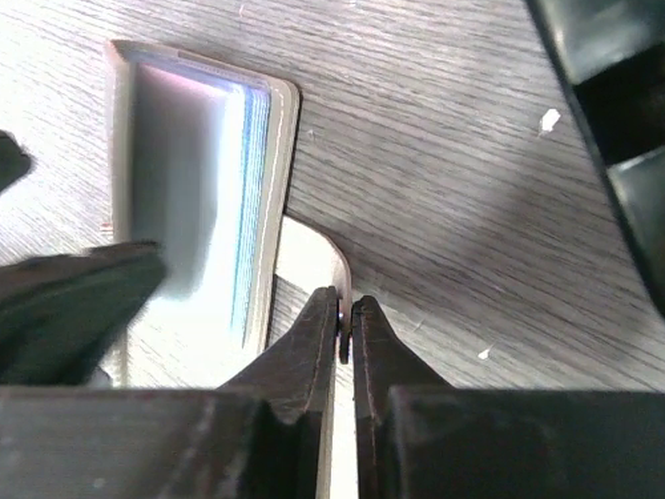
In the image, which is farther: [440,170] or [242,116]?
[242,116]

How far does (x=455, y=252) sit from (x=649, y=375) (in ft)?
0.171

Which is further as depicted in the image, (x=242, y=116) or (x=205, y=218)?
(x=205, y=218)

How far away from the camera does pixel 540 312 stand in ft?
0.406

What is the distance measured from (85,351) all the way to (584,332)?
4.71 inches

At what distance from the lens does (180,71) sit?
0.553 ft

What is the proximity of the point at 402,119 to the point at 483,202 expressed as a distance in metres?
0.031

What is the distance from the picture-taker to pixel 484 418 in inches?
1.32

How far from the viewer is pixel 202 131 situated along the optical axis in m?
0.168

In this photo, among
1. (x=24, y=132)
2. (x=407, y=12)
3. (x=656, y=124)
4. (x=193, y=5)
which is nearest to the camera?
(x=656, y=124)

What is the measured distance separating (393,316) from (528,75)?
75 mm

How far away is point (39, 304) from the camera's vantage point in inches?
4.29

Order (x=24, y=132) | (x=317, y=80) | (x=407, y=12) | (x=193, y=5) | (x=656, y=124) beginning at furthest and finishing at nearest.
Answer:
(x=24, y=132)
(x=193, y=5)
(x=317, y=80)
(x=407, y=12)
(x=656, y=124)

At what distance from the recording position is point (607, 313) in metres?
0.114

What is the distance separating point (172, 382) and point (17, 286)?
0.151m

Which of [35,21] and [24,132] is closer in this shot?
[35,21]

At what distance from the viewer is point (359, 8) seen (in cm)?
13.6

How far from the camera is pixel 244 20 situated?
16.2 centimetres

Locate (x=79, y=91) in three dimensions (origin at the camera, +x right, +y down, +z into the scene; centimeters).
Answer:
(-11.2, -7.0, 23.3)

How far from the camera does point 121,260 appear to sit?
12.9cm

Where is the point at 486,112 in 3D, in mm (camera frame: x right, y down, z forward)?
(36, -32, 121)

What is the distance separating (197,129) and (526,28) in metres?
0.105

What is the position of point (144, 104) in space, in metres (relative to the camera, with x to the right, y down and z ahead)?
(-0.065, -0.050, 0.181)
